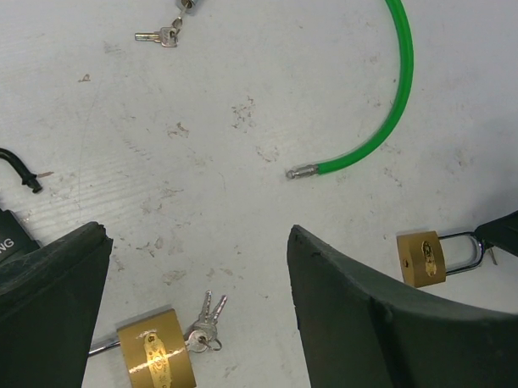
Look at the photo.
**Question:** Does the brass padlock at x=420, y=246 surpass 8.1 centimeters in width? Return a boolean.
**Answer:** false

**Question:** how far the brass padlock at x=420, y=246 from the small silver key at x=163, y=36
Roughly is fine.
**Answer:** The distance is about 34 centimeters.

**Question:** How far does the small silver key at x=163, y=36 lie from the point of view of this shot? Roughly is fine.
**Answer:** Around 35 centimeters.

